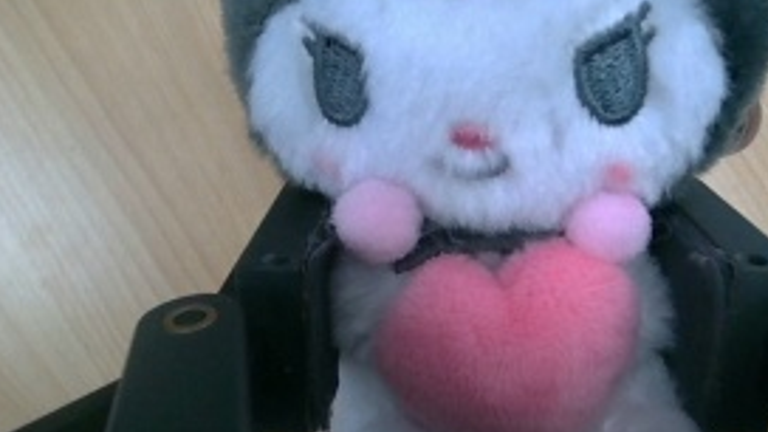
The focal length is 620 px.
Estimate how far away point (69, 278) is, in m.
0.324
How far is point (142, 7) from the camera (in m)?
0.332
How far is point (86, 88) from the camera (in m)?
0.329
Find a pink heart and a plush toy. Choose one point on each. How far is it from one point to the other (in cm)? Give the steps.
Pink heart: pixel (512, 345), depth ≈ 7.2 cm
Plush toy: pixel (478, 117), depth ≈ 7.2 cm
Difference in the image plane ≈ 2.7 cm
Depth difference = 7.2 - 7.2 = 0.0 cm
Straight-line distance = sqrt(difference in the image plane^2 + depth difference^2) = sqrt(2.7^2 + 0.0^2) = 2.7 cm
